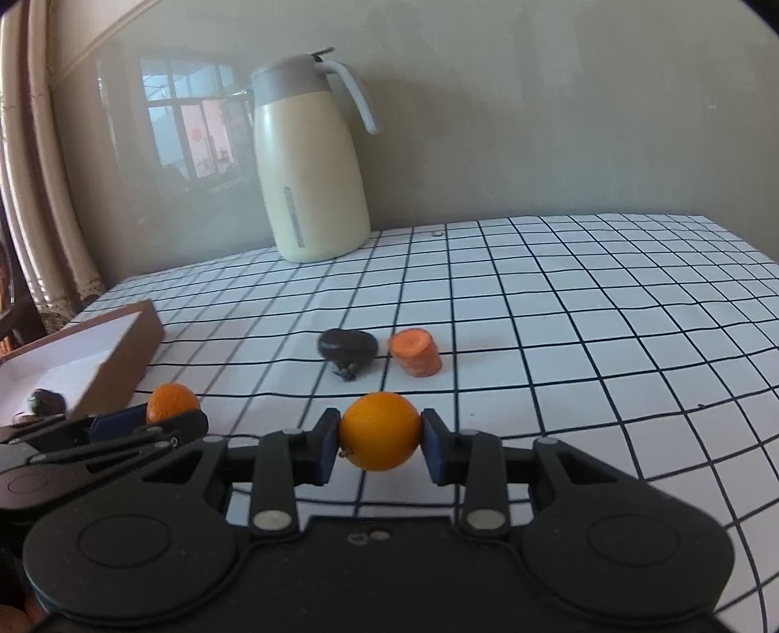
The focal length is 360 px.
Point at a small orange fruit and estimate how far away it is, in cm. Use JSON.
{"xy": [380, 431], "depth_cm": 12.1}
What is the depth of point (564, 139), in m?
0.42
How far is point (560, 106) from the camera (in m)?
0.40
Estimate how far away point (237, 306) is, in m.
0.38
